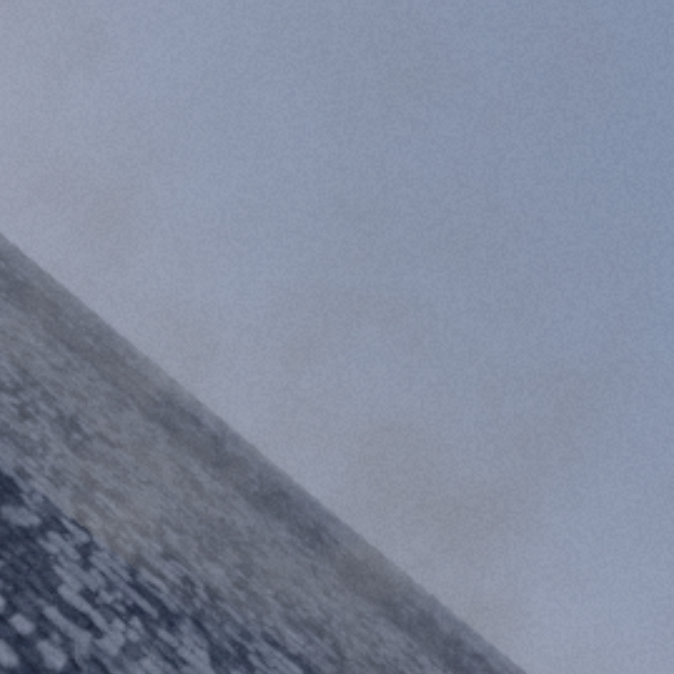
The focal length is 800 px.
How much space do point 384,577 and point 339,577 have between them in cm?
98

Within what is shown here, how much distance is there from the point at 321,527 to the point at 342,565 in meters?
0.66

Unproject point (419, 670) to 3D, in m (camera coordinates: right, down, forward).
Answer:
(1.09, 4.54, 11.21)

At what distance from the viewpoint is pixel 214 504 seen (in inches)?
435

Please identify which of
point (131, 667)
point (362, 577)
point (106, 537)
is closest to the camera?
point (131, 667)

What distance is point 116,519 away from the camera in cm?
897

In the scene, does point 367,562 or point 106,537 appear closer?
point 106,537

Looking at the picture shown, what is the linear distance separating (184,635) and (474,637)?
623cm

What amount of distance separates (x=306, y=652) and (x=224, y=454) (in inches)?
148

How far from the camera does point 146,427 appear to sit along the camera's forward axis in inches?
455

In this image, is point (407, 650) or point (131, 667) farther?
point (407, 650)

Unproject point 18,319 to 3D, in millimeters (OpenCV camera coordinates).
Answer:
(-4669, -262, 11469)

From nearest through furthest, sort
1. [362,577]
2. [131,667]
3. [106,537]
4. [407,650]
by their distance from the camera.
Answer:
[131,667] < [106,537] < [407,650] < [362,577]

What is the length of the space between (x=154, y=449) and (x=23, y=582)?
4.10m

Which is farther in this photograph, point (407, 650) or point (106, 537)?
point (407, 650)

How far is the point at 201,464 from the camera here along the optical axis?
11840mm

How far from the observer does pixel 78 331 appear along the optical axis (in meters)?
12.6

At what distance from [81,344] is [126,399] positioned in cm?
127

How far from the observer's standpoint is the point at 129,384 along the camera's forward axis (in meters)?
12.4

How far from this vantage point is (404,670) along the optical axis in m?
10.9

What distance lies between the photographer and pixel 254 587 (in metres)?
9.95

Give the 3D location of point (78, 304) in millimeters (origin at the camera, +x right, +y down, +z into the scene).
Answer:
(-4292, -545, 13020)

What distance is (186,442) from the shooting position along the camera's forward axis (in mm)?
12128
